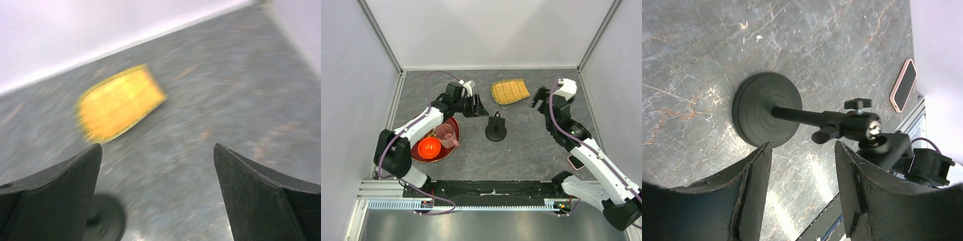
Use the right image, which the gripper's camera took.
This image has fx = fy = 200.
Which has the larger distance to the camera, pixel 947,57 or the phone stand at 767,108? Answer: pixel 947,57
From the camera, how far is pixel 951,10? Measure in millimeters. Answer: 524 millimeters
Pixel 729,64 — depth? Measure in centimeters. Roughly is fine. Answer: 25 centimeters
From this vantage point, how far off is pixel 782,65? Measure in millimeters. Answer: 303 millimeters
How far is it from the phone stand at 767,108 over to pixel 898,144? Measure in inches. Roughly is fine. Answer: 7 inches
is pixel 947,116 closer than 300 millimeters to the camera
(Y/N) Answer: N
